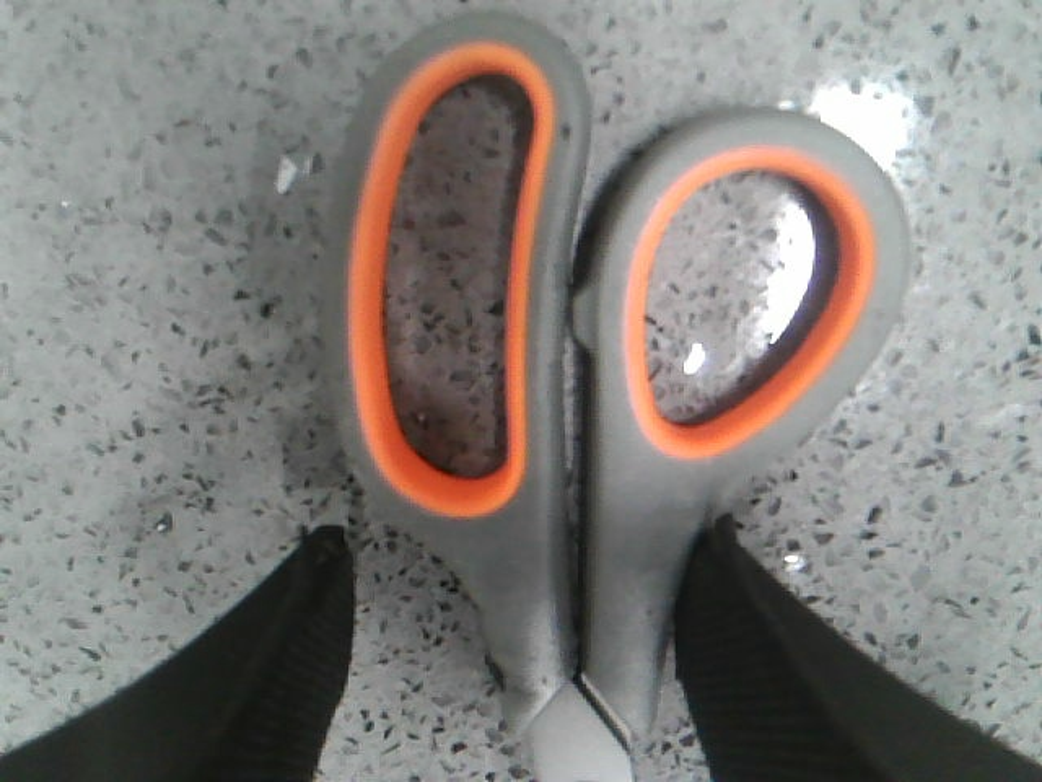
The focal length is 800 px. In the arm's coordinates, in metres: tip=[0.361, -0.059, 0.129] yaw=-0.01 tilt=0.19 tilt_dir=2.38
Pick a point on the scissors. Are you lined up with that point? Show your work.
Scissors: pixel (580, 685)
Going straight down, the gripper lands at: (523, 568)
Gap right in the picture ≈ 0.009 m
Gap up in the picture ≈ -0.020 m
Picture right, in the arm's axes = (cos(yaw), sin(yaw)) = (cos(-0.01), sin(-0.01)) = (1.000, -0.010)
Picture up, in the arm's axes = (-sin(yaw), cos(yaw)) = (0.010, 1.000)
Move = gap right × picture right + gap up × picture up = 0.009 × (1.000, -0.010) + (-0.020) × (0.010, 1.000) = (0.009, -0.020) m
Goal = tip + move = (0.361, -0.059) + (0.009, -0.020) = (0.370, -0.079) m
Distance to move = √(0.009² + (-0.020)²) = 0.022 m
Lined up (within 0.02 m)? 0.022 ≥ 0.02, so no
